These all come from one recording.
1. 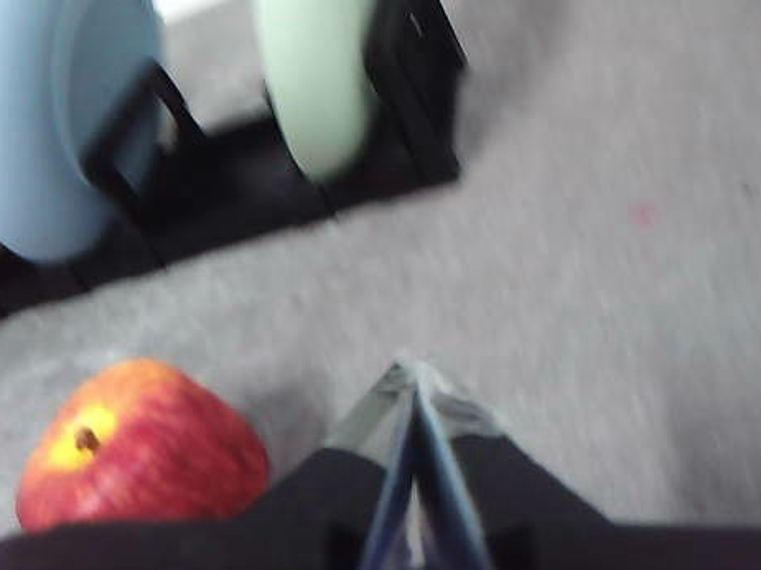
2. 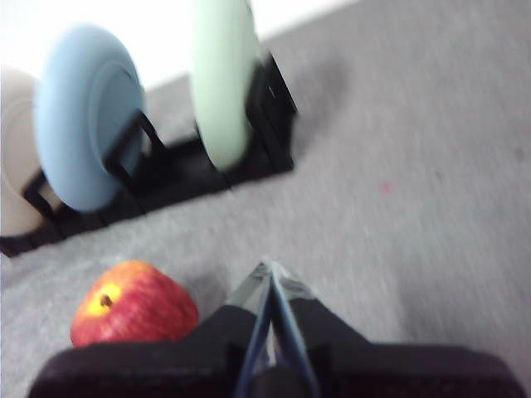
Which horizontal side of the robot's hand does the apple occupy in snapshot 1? Left.
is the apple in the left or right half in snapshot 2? Left.
